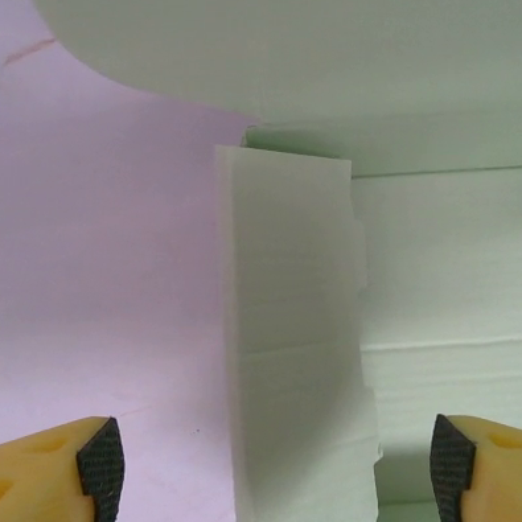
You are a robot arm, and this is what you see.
The displacement from the fingertips to the paper box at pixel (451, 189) in the end-effector frame is 5.5 centimeters to the right, 1.8 centimeters up and 8.6 centimeters forward.
